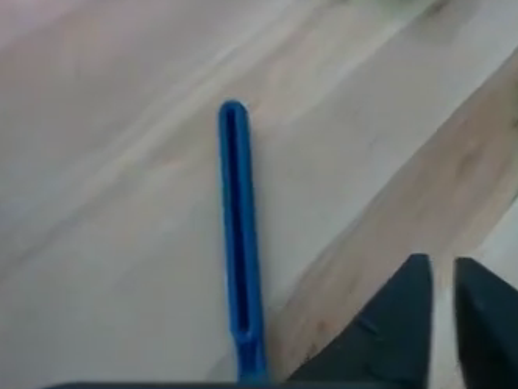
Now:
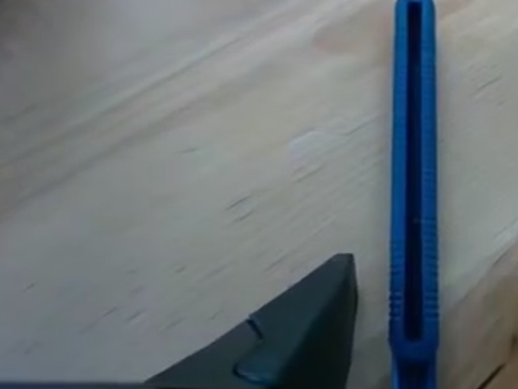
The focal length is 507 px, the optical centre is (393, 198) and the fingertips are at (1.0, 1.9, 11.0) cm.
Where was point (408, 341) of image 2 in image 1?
[240, 331]
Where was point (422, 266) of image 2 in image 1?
[247, 285]
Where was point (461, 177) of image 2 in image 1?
[272, 227]
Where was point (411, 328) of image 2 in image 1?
[242, 324]
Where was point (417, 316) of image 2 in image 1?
[245, 316]
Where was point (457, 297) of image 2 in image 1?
[280, 305]
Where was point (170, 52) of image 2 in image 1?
[43, 181]
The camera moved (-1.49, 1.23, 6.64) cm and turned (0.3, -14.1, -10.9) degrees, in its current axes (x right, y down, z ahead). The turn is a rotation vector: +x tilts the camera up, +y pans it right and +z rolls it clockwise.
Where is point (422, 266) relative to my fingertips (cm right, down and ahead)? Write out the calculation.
Same point in image 1: (247, 285)
Lens distortion: small
Corrected for the turn = (247, 285) rotated by (-0.3, 14.1, 10.9) degrees = (362, 268)
Shift in x = 362 - 422 = -60 px
Pixels from centre = 362 - 393 = -31 px
Depth = (focal length × move right - pixels from centre × move ahead) / shift = (507 × (-1.49) - (-31) × 6.64) / (-60) = (-755.43 - (-205.84)) / (-60) = -549.59 / (-60) = 9.2 cm
Right of the camera = (x - centre x) × depth / focal length = (422 - 393) × 9.2 / 507 = 0.5 cm
Down from the camera = (y - centre y) × depth / focal length = (266 - 198) × 9.2 / 507 = 1.2 cm
From the fingertips = (right, down, depth) - fingertips = (0.5, 1.2, 9.2) - (1.0, 1.9, 11.0) = (-0.5, -0.7, -1.8) cm
Between the fingers? maybe
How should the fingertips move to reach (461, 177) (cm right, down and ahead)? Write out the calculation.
Same point in image 1: (272, 227)
Lens distortion: small
Corrected for the turn = (272, 227) rotated by (-0.3, 14.1, 10.9) degrees = (395, 218)
Shift in x = 395 - 461 = -66 px
Pixels from centre = 395 - 393 = 2 px
Depth = (focal length × move right - pixels from centre × move ahead) / shift = (507 × (-1.49) - 2 × 6.64) / (-66) = (-755.43 - 13.28) / (-66) = -768.71 / (-66) = 11.6 cm
Right of the camera = (x - centre x) × depth / focal length = (461 - 393) × 11.6 / 507 = 1.6 cm
Down from the camera = (y - centre y) × depth / focal length = (177 - 198) × 11.6 / 507 = -0.5 cm
From the fingertips = (right, down, depth) - fingertips = (1.6, -0.5, 11.6) - (1.0, 1.9, 11.0) = (0.6, -2.4, 0.6) cm
Between the fingers? no
